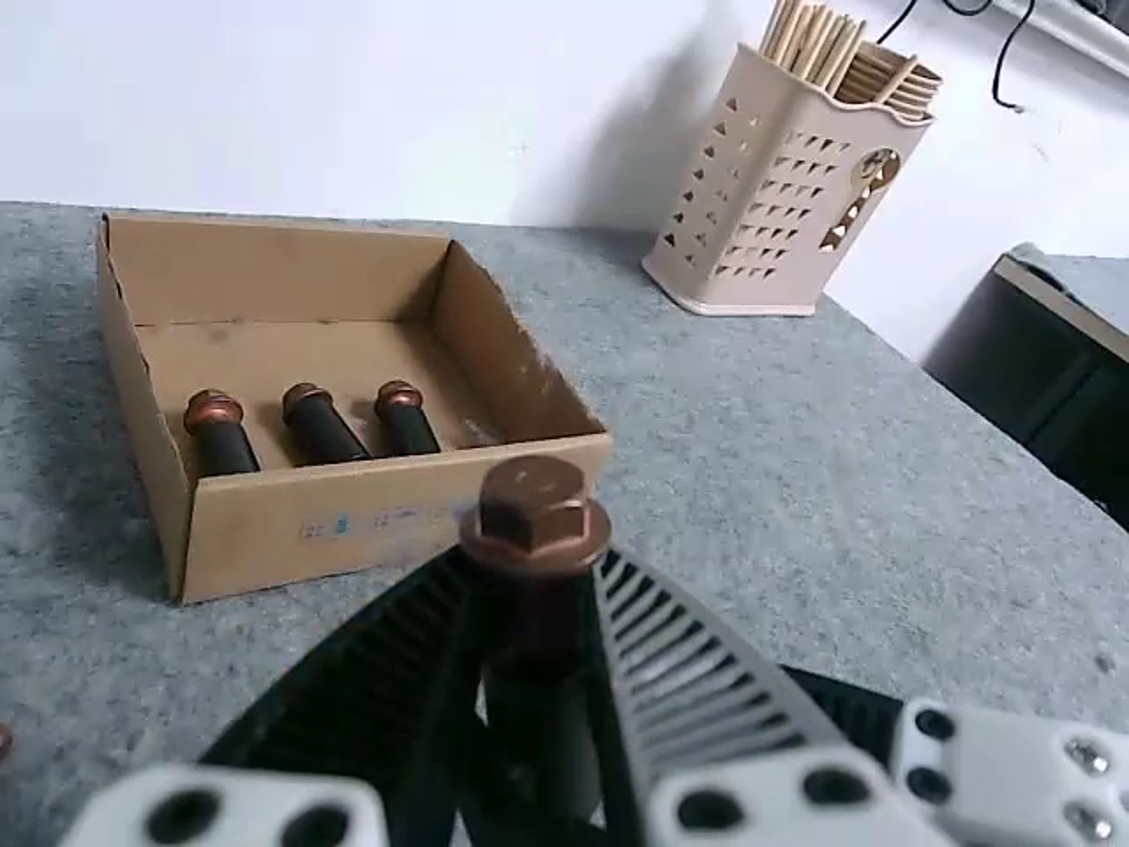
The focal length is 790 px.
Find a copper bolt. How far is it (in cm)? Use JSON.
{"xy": [535, 524], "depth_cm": 11.5}
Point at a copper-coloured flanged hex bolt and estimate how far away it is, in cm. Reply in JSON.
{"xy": [214, 415], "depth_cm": 29.6}
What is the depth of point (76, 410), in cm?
30.0
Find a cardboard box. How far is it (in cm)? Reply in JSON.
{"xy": [244, 307], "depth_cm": 36.5}
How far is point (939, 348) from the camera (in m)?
1.188
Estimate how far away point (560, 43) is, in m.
0.503
